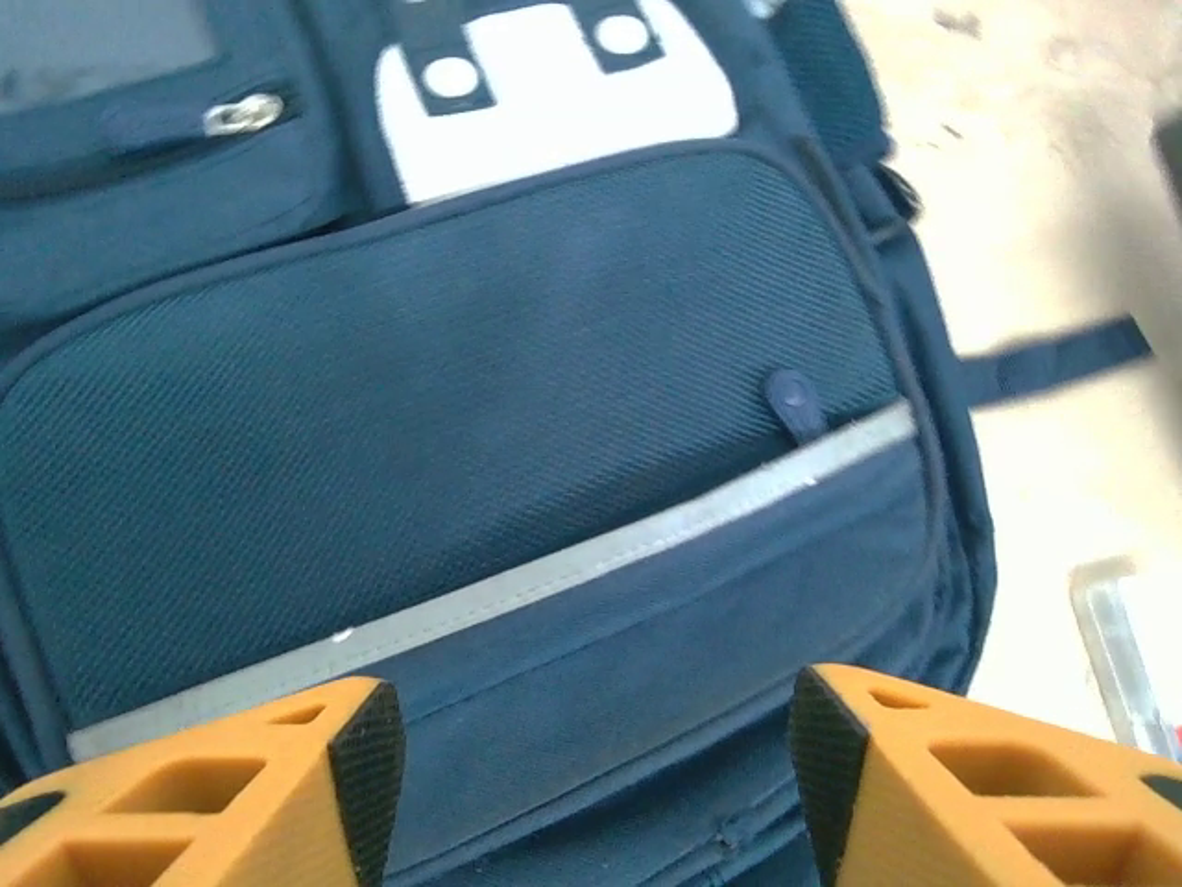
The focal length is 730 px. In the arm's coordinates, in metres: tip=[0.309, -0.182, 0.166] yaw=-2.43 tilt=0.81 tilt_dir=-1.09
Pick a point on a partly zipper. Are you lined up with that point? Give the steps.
Partly zipper: at (144, 137)
Spot straight below the gripper: (513, 699)
Error right in the image ~ -0.108 m
Error up in the image ~ 0.147 m
Image right, in the arm's axes = (cos(yaw), sin(yaw)) = (cos(-2.43), sin(-2.43)) = (-0.757, -0.653)
Image up, in the arm's axes = (-sin(yaw), cos(yaw)) = (0.653, -0.757)
Move = error right * image right + error up * image up = -0.108 * (-0.757, -0.653) + 0.147 * (0.653, -0.757) = (0.178, -0.041) m
Target = tip + move = (0.309, -0.182) + (0.178, -0.041) = (0.487, -0.223) m
Distance to move = sqrt(0.178**2 + (-0.041)**2) = 0.183 m
Lined up (within 0.02 m)? 0.183 >= 0.02, so no
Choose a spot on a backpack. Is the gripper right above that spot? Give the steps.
Backpack: at (482, 355)
Spot straight below the gripper: (513, 699)
Error right in the image ~ -0.012 m
Error up in the image ~ 0.086 m
Image right, in the arm's axes = (cos(yaw), sin(yaw)) = (cos(-2.43), sin(-2.43)) = (-0.757, -0.653)
Image up, in the arm's axes = (-sin(yaw), cos(yaw)) = (0.653, -0.757)
Move = error right * image right + error up * image up = -0.012 * (-0.757, -0.653) + 0.086 * (0.653, -0.757) = (0.065, -0.057) m
Target = tip + move = (0.309, -0.182) + (0.065, -0.057) = (0.374, -0.239) m
Distance to move = sqrt(0.065**2 + (-0.057)**2) = 0.086 m
Lined up (within 0.02 m)? 0.086 >= 0.02, so no
